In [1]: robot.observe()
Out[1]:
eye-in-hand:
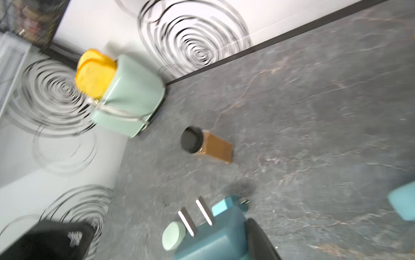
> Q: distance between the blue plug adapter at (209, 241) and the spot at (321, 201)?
25.8cm
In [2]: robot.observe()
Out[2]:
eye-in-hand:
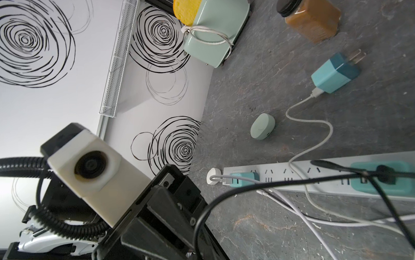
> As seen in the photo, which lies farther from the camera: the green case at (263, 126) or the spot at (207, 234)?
The green case at (263, 126)
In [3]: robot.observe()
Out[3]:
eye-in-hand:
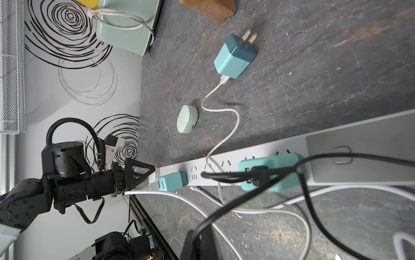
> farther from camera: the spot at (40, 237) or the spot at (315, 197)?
The spot at (40, 237)
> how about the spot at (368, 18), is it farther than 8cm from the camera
Yes
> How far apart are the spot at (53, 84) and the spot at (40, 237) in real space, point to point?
51.8cm
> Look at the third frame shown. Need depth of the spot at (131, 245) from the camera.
46.6cm
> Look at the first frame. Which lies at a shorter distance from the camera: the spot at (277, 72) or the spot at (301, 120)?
The spot at (301, 120)
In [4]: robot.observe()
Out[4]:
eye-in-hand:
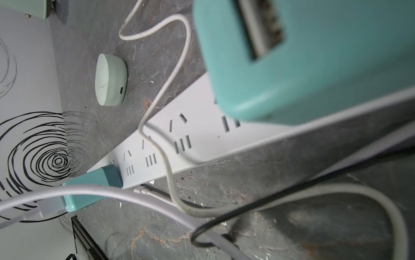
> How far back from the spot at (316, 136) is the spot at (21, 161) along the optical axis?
41.2cm
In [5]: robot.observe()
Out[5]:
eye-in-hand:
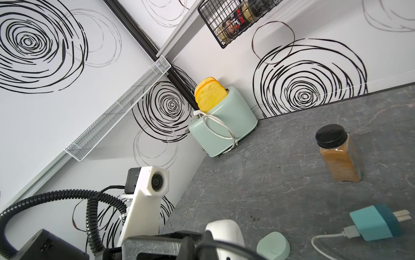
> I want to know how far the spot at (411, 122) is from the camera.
38.0cm
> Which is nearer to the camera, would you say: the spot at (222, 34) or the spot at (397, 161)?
The spot at (397, 161)
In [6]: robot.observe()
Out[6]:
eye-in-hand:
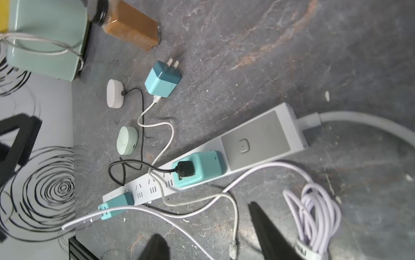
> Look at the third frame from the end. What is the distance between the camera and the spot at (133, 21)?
18.8cm
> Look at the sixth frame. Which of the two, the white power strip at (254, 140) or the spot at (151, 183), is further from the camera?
The spot at (151, 183)
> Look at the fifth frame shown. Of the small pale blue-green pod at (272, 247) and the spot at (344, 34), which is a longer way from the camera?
The spot at (344, 34)
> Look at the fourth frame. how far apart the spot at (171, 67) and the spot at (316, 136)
11.7cm
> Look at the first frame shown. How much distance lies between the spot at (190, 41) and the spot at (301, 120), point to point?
36.9cm
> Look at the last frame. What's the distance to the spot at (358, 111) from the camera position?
16.3cm
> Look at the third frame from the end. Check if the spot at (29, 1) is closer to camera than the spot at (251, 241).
No
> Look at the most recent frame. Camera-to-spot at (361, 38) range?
16.6cm
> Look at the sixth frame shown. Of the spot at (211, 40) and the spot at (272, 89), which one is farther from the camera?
The spot at (211, 40)
